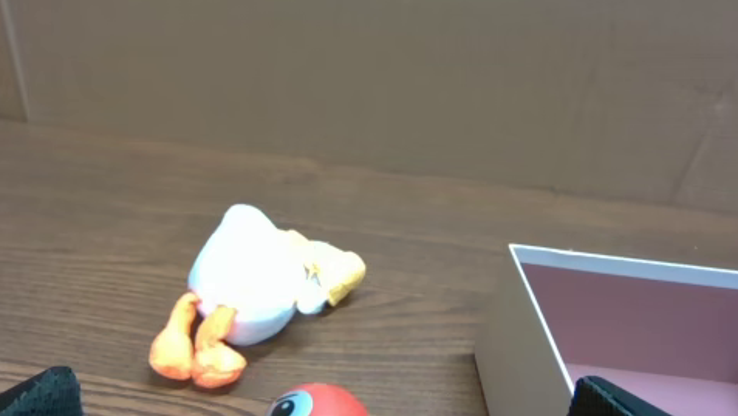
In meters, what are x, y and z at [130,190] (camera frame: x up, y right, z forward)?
(0.017, -0.241, 0.489)

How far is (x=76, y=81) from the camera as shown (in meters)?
0.558

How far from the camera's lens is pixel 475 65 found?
553 millimetres

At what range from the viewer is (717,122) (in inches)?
23.05

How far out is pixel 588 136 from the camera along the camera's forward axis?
1.945 feet

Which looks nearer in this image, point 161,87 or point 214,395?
point 214,395

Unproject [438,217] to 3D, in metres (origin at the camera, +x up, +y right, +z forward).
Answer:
(-0.010, 0.071, 0.529)

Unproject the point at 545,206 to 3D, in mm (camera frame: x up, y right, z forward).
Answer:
(1, 198, 586)

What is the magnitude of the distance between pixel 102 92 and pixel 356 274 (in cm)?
40.4

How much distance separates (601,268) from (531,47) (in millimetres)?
313

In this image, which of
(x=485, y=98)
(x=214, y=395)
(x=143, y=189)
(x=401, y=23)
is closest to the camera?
(x=214, y=395)

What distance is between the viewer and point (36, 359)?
0.958ft

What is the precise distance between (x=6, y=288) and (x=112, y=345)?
105 mm

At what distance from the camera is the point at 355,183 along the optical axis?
22.56 inches

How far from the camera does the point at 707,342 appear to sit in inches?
12.96

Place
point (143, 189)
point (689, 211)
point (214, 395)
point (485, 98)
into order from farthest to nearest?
1. point (689, 211)
2. point (485, 98)
3. point (143, 189)
4. point (214, 395)

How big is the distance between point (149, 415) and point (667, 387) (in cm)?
33.7

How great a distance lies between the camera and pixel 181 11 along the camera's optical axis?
523 mm

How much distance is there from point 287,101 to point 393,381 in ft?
1.169

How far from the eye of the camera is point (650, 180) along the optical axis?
61.8 cm

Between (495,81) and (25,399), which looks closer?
(25,399)

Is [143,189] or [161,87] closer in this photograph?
[143,189]

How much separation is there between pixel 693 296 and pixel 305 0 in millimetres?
426
